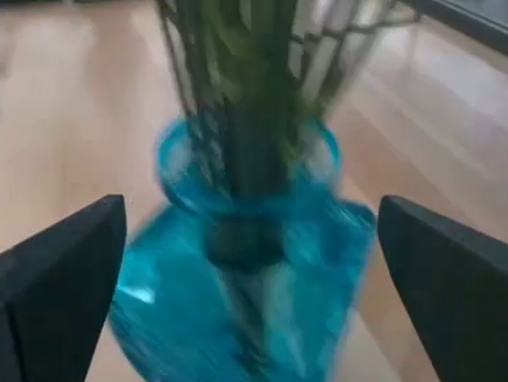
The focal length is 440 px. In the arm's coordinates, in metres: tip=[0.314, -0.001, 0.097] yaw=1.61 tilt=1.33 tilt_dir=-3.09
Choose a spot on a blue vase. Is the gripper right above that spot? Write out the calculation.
Blue vase: pixel (216, 326)
Where the gripper would land: (260, 218)
Offset right in the image ≈ -0.013 m
Offset up in the image ≈ -0.007 m
Image right, in the arm's axes = (cos(yaw), sin(yaw)) = (cos(1.61), sin(1.61)) = (-0.039, 0.999)
Image up, in the arm's axes = (-sin(yaw), cos(yaw)) = (-0.999, -0.039)
Move = offset right · image right + offset up · image up = -0.013 · (-0.039, 0.999) + (-0.007) · (-0.999, -0.039) = (0.007, -0.013) m
New position = tip + move = (0.314, -0.001) + (0.007, -0.013) = (0.321, -0.014) m
Distance to move = √(0.007² + (-0.013)²) = 0.015 m
Lined up (within 0.02 m)? 0.015 < 0.02, so yes
